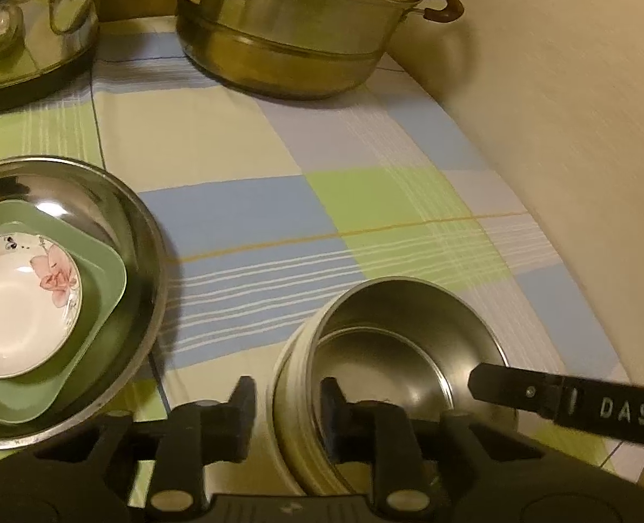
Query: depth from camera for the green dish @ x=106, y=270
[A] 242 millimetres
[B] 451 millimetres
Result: A
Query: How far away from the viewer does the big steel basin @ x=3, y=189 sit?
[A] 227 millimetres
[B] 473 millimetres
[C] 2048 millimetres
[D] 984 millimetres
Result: A
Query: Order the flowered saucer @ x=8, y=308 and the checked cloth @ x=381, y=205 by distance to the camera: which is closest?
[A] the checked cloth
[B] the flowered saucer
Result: B
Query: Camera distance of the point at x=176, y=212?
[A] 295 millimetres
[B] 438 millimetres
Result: A
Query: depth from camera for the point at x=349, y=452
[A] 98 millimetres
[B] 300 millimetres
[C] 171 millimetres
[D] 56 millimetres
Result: A
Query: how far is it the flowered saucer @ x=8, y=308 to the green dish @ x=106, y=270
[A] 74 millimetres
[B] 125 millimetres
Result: A
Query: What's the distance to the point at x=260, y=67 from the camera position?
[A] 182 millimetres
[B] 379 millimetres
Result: B
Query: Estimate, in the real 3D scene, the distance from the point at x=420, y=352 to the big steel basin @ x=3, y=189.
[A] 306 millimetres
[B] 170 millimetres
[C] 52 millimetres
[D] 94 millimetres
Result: A
